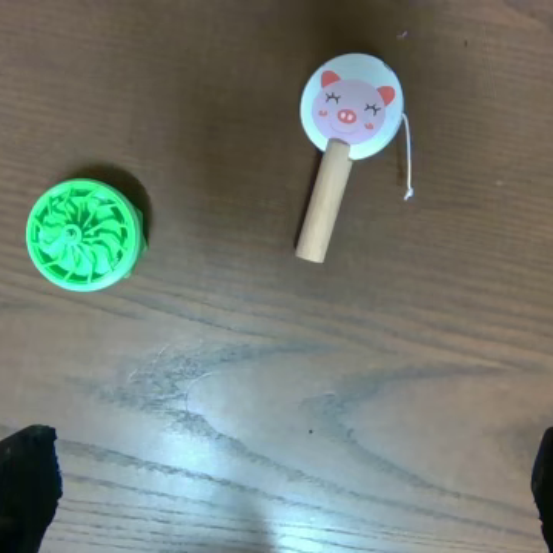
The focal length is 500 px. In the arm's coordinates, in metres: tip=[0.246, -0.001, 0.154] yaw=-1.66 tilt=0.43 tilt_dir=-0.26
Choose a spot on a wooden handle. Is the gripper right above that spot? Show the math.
Wooden handle: at (335, 163)
Where the gripper would land: (263, 332)
Offset right in the image ≈ 0.034 m
Offset up in the image ≈ 0.084 m
Image right, in the arm's axes = (cos(yaw), sin(yaw)) = (cos(-1.66), sin(-1.66)) = (-0.089, -0.996)
Image up, in the arm's axes = (-sin(yaw), cos(yaw)) = (0.996, -0.089)
Move = offset right * image right + offset up * image up = 0.034 * (-0.089, -0.996) + 0.084 * (0.996, -0.089) = (0.081, -0.041) m
New position = tip + move = (0.246, -0.001) + (0.081, -0.041) = (0.327, -0.042) m
Distance to move = sqrt(0.081^2 + (-0.041)^2) = 0.091 m
Lined up (within 0.02 m)? 0.091 >= 0.02, so no
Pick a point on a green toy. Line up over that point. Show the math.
Green toy: at (86, 240)
Where the gripper would land: (263, 332)
Offset right in the image ≈ -0.081 m
Offset up in the image ≈ 0.046 m
Image right, in the arm's axes = (cos(yaw), sin(yaw)) = (cos(-1.66), sin(-1.66)) = (-0.089, -0.996)
Image up, in the arm's axes = (-sin(yaw), cos(yaw)) = (0.996, -0.089)
Move = offset right * image right + offset up * image up = -0.081 * (-0.089, -0.996) + 0.046 * (0.996, -0.089) = (0.053, 0.077) m
New position = tip + move = (0.246, -0.001) + (0.053, 0.077) = (0.299, 0.076) m
Distance to move = sqrt(0.053^2 + 0.077^2) = 0.093 m
Lined up to begin with (within 0.02 m)? 0.093 >= 0.02, so no
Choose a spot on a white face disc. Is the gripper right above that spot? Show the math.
White face disc: at (352, 105)
Where the gripper would land: (263, 332)
Offset right in the image ≈ 0.041 m
Offset up in the image ≈ 0.112 m
Image right, in the arm's axes = (cos(yaw), sin(yaw)) = (cos(-1.66), sin(-1.66)) = (-0.089, -0.996)
Image up, in the arm's axes = (-sin(yaw), cos(yaw)) = (0.996, -0.089)
Move = offset right * image right + offset up * image up = 0.041 * (-0.089, -0.996) + 0.112 * (0.996, -0.089) = (0.108, -0.051) m
New position = tip + move = (0.246, -0.001) + (0.108, -0.051) = (0.354, -0.052) m
Distance to move = sqrt(0.108^2 + (-0.051)^2) = 0.119 m
Lined up (within 0.02 m)? 0.119 >= 0.02, so no
